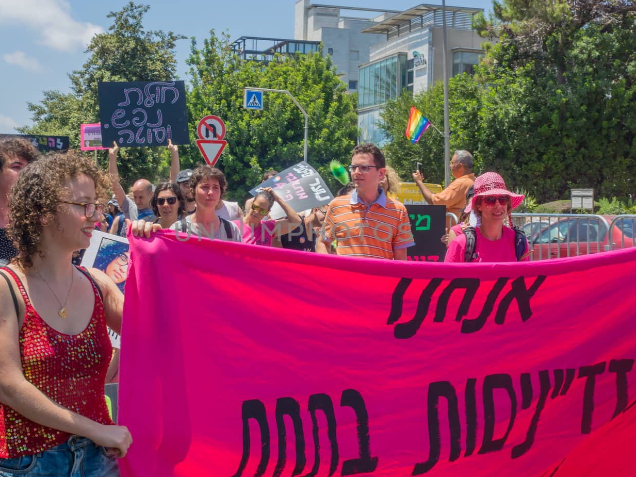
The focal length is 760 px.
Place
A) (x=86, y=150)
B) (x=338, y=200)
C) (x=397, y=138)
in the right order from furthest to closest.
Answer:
(x=397, y=138), (x=86, y=150), (x=338, y=200)

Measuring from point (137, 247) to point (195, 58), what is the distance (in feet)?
129

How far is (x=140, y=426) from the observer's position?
2.69m

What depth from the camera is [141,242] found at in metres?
2.86

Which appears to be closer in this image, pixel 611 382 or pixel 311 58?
pixel 611 382

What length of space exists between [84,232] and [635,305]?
2776 millimetres

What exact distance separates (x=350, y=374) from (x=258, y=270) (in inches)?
23.8

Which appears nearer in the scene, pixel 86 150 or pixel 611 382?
pixel 611 382

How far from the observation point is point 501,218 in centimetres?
481

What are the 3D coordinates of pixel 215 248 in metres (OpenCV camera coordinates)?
(-0.42, 0.04, 3.08)

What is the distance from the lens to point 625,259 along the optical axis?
3905mm

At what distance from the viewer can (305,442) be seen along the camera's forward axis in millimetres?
3153

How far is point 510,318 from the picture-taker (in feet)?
11.9

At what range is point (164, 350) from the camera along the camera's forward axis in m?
2.83

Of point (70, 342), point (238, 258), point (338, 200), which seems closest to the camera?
point (70, 342)

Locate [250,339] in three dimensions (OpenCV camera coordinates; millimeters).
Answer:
(-274, 410, 3095)

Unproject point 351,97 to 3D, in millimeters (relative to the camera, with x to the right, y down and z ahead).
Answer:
(1993, -8558, 45937)

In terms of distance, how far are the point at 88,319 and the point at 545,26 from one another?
104ft

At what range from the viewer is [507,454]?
138 inches

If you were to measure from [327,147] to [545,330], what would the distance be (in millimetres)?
37909

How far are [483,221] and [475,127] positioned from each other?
29.1m

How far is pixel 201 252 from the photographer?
304cm

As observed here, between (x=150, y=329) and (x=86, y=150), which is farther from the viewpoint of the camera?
(x=86, y=150)
